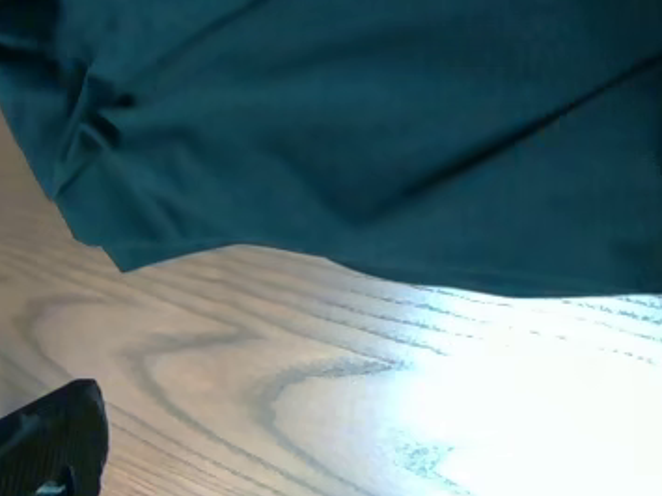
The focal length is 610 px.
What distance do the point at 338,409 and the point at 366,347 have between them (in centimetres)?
4.0

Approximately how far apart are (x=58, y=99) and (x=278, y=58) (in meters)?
0.131

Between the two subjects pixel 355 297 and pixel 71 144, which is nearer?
pixel 355 297

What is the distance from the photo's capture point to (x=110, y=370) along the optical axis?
40.2 cm

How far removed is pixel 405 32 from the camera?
0.229 m

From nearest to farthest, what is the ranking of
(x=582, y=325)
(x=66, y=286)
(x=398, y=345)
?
(x=582, y=325)
(x=398, y=345)
(x=66, y=286)

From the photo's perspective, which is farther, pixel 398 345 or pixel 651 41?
pixel 398 345

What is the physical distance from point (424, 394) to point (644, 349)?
99mm

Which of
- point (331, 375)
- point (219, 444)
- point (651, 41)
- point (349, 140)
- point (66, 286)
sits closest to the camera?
point (651, 41)

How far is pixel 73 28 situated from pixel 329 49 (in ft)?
0.478

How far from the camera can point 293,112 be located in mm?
264

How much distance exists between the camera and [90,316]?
40.1cm

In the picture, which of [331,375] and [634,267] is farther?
[331,375]

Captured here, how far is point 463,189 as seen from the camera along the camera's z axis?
0.230 meters

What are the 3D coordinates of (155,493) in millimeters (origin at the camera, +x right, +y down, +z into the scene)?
(-109, 154, 403)

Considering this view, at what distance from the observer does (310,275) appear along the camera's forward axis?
0.298 meters

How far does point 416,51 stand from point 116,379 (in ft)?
0.943

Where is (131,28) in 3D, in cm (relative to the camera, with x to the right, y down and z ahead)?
(-9.6, -10.6, 29.7)

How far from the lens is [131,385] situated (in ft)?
1.290

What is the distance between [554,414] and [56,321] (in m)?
0.326

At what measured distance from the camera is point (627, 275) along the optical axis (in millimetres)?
208

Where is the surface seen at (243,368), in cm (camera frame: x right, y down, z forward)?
(-4.6, 6.4, 33.7)

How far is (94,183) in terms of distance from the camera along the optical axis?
333 millimetres
